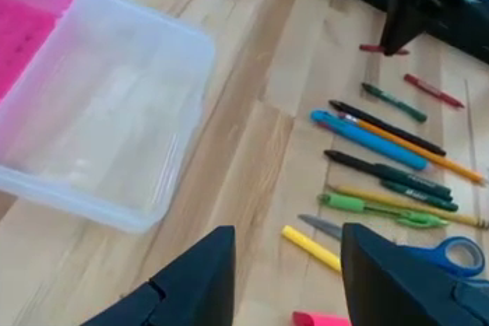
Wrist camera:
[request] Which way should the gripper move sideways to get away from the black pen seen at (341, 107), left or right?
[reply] left
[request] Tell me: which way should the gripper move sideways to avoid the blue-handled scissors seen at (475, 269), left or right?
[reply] left
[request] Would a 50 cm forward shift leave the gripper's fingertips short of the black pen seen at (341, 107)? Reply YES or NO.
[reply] NO
